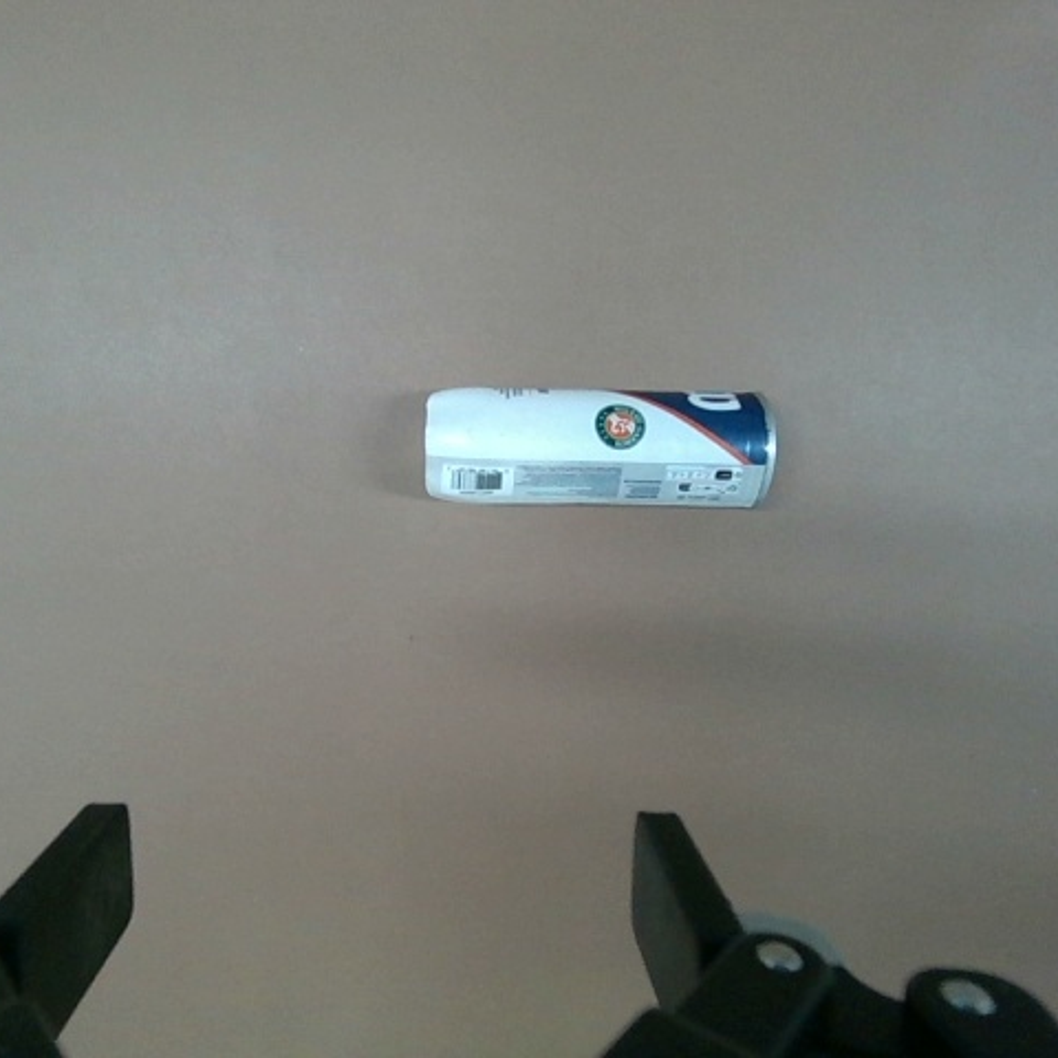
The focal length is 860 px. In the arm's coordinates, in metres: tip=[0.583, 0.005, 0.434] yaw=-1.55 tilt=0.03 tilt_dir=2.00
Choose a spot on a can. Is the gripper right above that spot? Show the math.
Can: at (501, 446)
Going straight down, the gripper lands at: (440, 564)
Gap right in the picture: about 0.040 m
Gap up in the picture: about 0.081 m
Picture right, in the arm's axes = (cos(yaw), sin(yaw)) = (cos(-1.55), sin(-1.55)) = (0.021, -1.000)
Picture up, in the arm's axes = (-sin(yaw), cos(yaw)) = (1.000, 0.021)
Move = gap right * picture right + gap up * picture up = 0.040 * (0.021, -1.000) + 0.081 * (1.000, 0.021) = (0.082, -0.038) m
Target = tip + move = (0.583, 0.005) + (0.082, -0.038) = (0.665, -0.033) m
Distance to move = sqrt(0.082^2 + (-0.038)^2) = 0.090 m
Lined up (within 0.02 m)? 0.090 >= 0.02, so no
